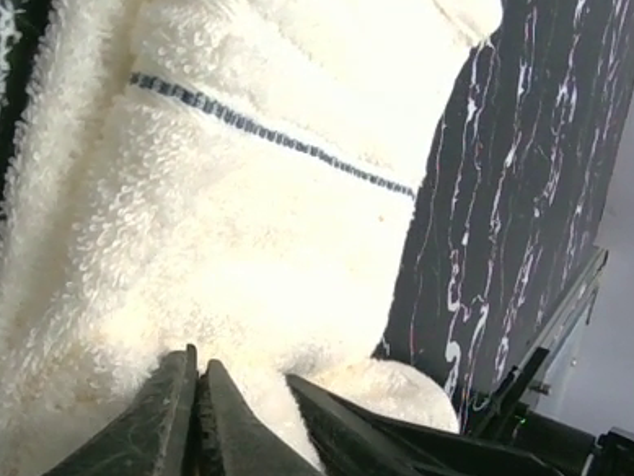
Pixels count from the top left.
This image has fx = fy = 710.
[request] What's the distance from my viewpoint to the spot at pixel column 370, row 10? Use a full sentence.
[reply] Looking through the camera, the spot at pixel column 370, row 10 is about 18.0cm away.
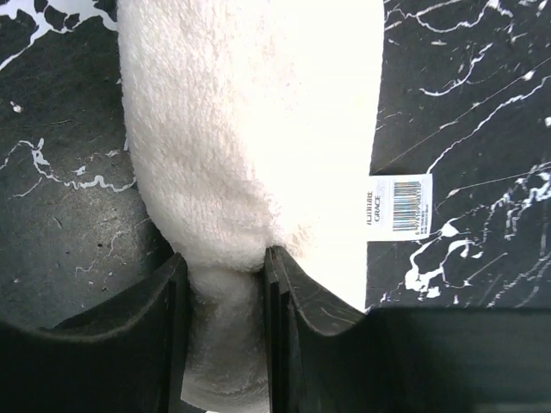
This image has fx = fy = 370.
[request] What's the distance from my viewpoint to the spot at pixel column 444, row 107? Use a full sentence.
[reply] Looking through the camera, the spot at pixel column 444, row 107 is about 18.0cm away.
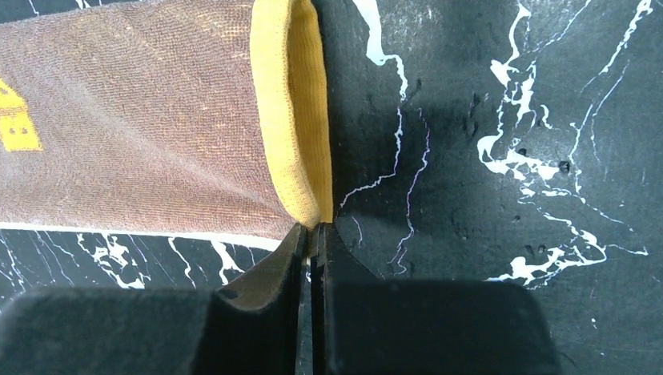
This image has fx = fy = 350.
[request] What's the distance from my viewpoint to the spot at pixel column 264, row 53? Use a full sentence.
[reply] Looking through the camera, the spot at pixel column 264, row 53 is about 12.3cm away.
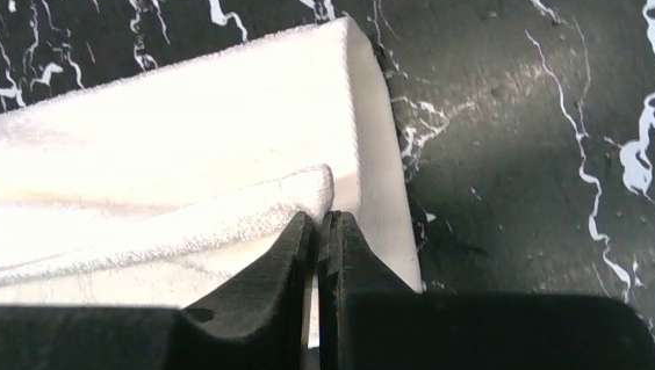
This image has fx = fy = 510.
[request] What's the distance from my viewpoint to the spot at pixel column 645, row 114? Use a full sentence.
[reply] Looking through the camera, the spot at pixel column 645, row 114 is about 19.2cm away.
